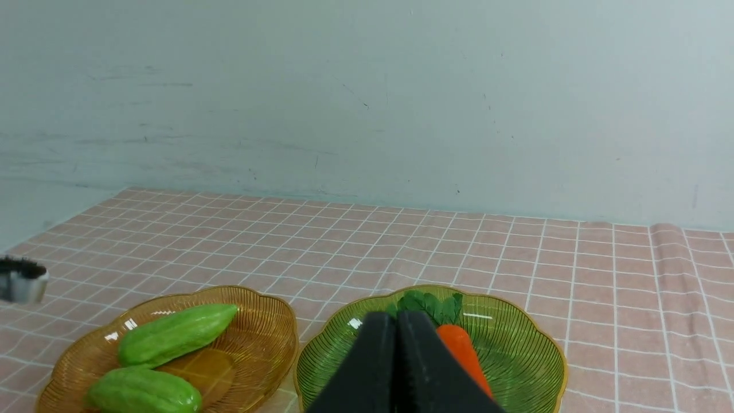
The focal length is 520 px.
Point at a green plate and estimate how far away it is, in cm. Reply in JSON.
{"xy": [516, 349], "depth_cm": 52.1}
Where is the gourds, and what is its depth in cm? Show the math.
Position in the image: (144, 391)
Edges: (89, 389), (196, 389)
Size in the image = 196 - 89 = 107 px
True size: about 10.1 cm
Distance = focal length * true size / size in the image = 520 * 10.1 / 107 = 49.1 cm
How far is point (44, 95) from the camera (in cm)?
107.2
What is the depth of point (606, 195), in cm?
77.8
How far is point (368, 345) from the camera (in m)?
0.097
